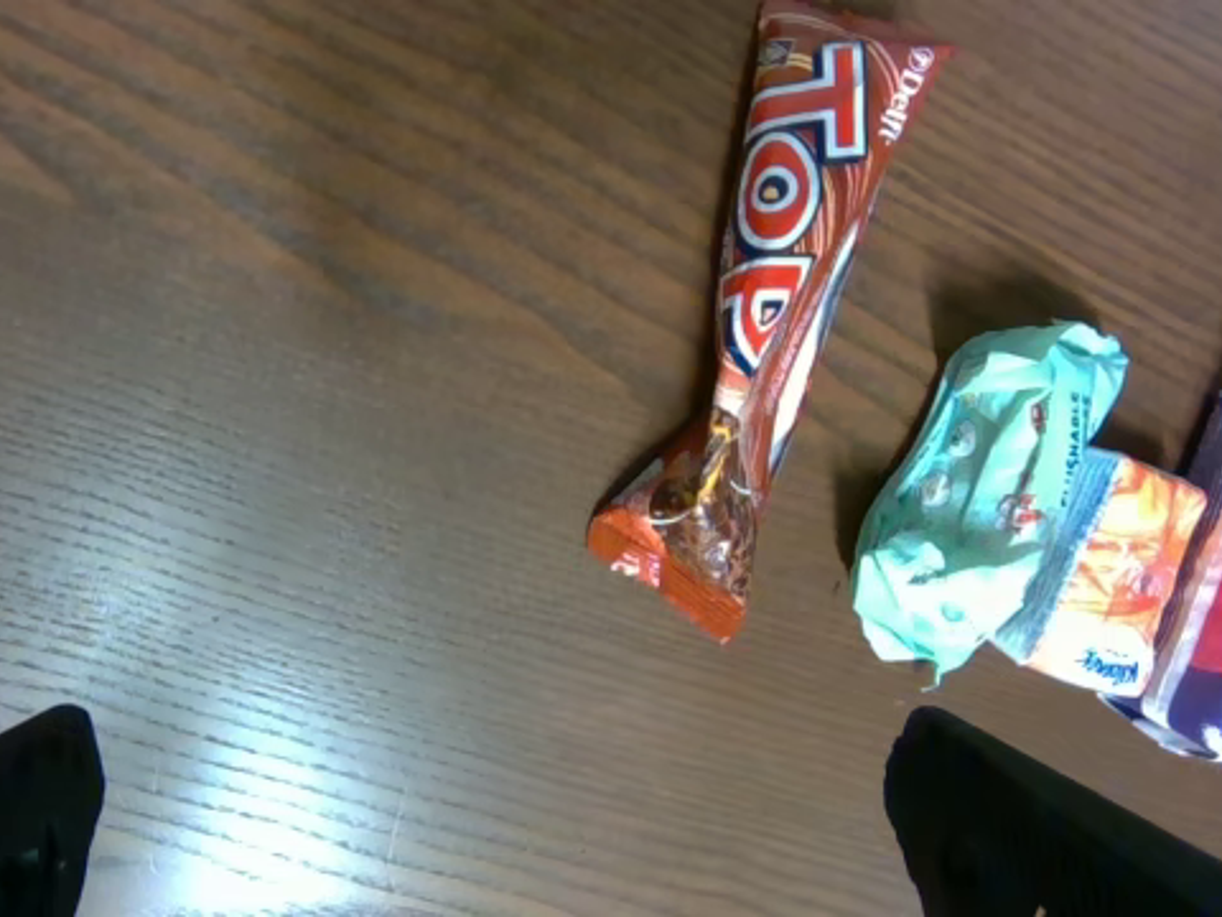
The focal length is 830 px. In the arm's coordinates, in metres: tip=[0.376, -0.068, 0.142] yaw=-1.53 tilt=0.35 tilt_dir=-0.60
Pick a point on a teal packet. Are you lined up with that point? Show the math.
Teal packet: at (963, 518)
Spot straight below the gripper: (376, 484)
Error right in the picture ≈ 0.168 m
Error up in the picture ≈ -0.007 m
Picture right, in the arm's axes = (cos(yaw), sin(yaw)) = (cos(-1.53), sin(-1.53)) = (0.041, -0.999)
Picture up, in the arm's axes = (-sin(yaw), cos(yaw)) = (0.999, 0.041)
Move = error right * picture right + error up * picture up = 0.168 * (0.041, -0.999) + (-0.007) * (0.999, 0.041) = (0.000, -0.168) m
Goal = tip + move = (0.376, -0.068) + (0.000, -0.168) = (0.376, -0.236) m
Length of the move = sqrt(0.000^2 + (-0.168)^2) = 0.168 m
Lined up (within 0.02 m)? 0.168 >= 0.02, so no
